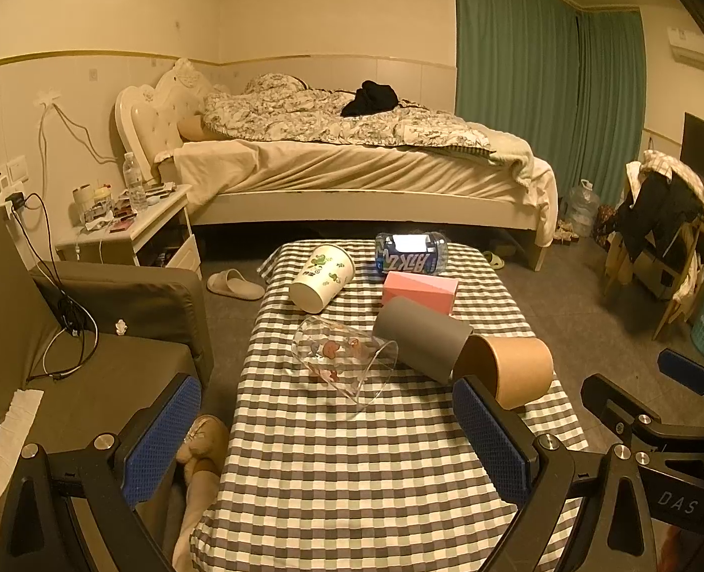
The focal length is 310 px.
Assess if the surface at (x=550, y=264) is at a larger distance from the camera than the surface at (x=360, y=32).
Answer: no
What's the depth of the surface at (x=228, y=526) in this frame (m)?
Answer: Looks like 0.19 meters.
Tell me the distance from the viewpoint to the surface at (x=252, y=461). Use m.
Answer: Close to 0.24 meters.
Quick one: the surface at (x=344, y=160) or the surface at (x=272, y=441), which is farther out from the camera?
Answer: The farther one is the surface at (x=344, y=160).
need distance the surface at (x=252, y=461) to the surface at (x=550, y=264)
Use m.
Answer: Just about 2.01 meters.
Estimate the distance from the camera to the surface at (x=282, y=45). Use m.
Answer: Roughly 2.00 meters.
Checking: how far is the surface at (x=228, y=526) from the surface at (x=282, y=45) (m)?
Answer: 2.95 meters or so.
